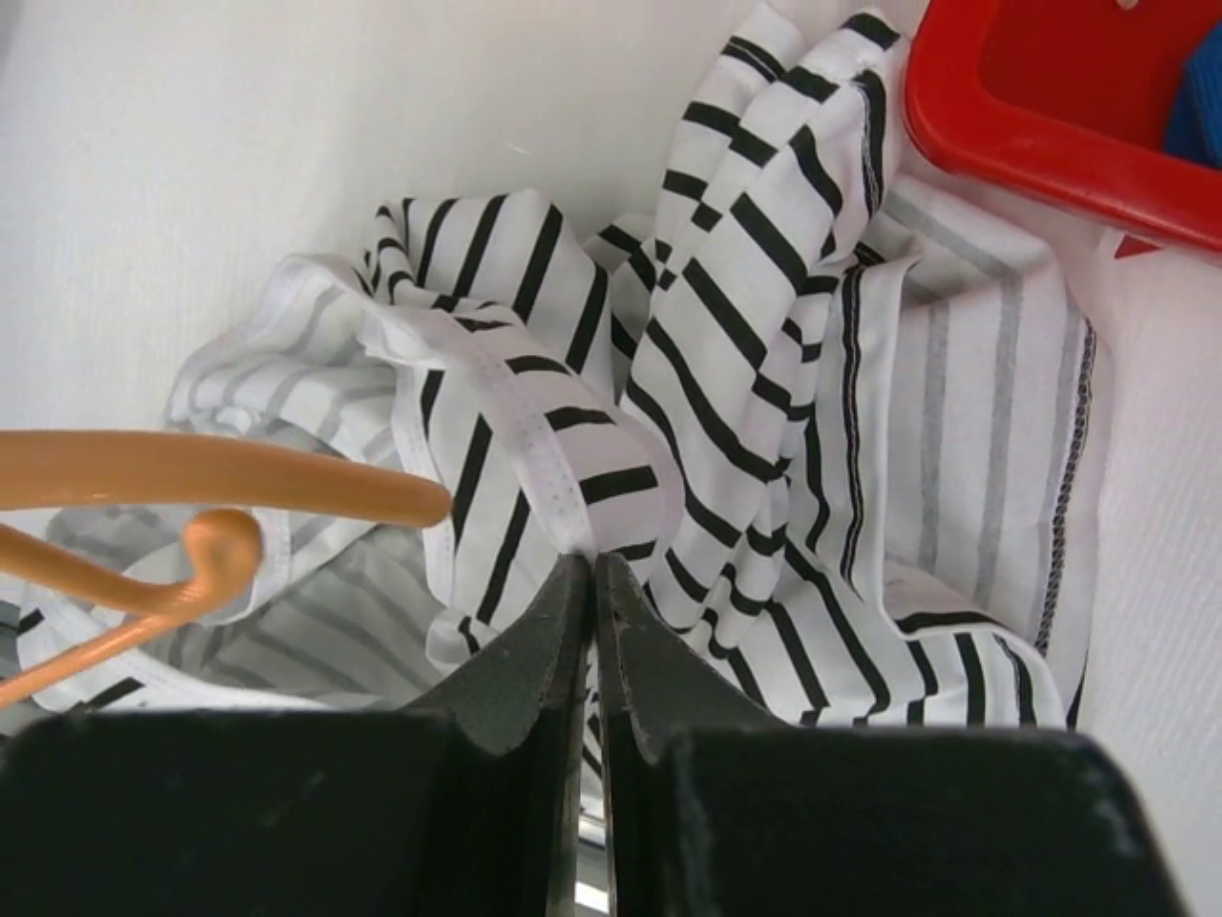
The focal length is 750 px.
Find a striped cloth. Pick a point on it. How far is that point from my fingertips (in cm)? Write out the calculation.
Where the fingertips would meet: pixel (592, 566), depth ≈ 14.9 cm
Striped cloth: pixel (804, 390), depth ≈ 21.2 cm
Ahead = object depth - fingertip depth = 21.2 - 14.9 = 6.3 cm
Right of the fingertips ≈ 5.9 cm
Down from the fingertips ≈ -4.1 cm
Distance = sqrt(ahead^2 + right^2 + down^2) = sqrt(6.3^2 + 5.9^2 + (-4.1)^2) = 9.6 cm
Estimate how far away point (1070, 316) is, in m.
0.205
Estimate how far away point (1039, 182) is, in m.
0.153
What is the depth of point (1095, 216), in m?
0.157
